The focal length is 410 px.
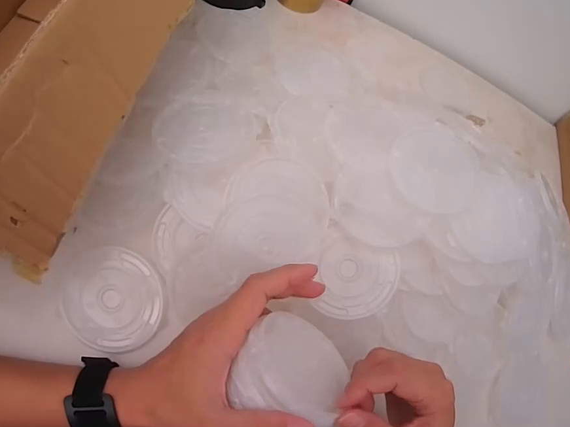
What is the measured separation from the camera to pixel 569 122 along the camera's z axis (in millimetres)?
536

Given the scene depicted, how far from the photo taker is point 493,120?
20.49 inches

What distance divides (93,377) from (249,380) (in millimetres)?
109

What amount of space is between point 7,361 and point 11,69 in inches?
7.90

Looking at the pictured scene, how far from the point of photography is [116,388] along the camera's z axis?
23.4 cm

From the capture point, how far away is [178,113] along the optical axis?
0.329 metres

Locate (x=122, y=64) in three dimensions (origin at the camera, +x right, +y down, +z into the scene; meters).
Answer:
(-0.107, -0.096, 0.236)

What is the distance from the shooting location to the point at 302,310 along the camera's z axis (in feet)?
1.080

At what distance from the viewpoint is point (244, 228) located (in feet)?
0.983

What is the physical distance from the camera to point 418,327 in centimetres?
35.6

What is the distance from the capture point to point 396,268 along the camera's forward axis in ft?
1.076

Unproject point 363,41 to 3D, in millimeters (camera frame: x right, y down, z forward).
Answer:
(105, -223, 487)

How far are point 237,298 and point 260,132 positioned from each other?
0.478 ft

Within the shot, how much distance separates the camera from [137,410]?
22.5cm

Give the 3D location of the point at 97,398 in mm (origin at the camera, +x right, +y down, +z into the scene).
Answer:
(-120, 124, 223)
